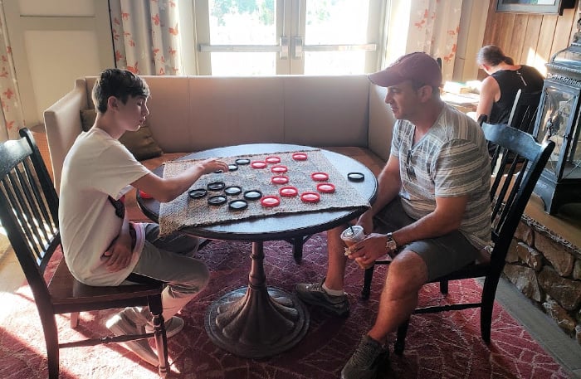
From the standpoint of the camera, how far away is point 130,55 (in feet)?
11.1

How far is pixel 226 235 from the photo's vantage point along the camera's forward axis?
52.9 inches

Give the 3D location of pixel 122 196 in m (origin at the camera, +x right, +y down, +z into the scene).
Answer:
(-0.54, 0.02, 1.47)

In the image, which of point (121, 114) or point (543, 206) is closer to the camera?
point (121, 114)

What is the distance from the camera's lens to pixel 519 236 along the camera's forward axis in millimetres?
2289

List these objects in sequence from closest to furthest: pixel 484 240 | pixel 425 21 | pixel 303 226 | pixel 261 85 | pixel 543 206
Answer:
pixel 303 226, pixel 484 240, pixel 543 206, pixel 261 85, pixel 425 21

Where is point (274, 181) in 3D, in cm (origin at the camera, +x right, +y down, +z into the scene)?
(-6, -3, 169)

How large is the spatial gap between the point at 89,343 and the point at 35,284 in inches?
11.0

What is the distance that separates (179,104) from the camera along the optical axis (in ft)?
9.48

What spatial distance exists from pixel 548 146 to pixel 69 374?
190 cm

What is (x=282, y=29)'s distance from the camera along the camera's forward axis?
3.86 metres

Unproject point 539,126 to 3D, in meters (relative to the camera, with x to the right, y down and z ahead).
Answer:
(1.28, -0.32, 2.34)

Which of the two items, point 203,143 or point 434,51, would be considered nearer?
point 203,143

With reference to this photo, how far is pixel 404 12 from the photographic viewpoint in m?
3.72

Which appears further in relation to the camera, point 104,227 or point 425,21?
point 425,21

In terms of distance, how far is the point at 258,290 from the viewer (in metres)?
1.90

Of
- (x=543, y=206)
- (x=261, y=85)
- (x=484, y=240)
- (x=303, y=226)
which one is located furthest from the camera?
(x=261, y=85)

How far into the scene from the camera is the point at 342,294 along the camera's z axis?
2049 millimetres

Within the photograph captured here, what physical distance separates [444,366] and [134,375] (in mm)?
1176

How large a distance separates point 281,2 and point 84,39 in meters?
1.57

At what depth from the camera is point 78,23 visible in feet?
11.0

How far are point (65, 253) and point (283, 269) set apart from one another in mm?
1155

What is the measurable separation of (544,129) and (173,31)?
2.57 metres
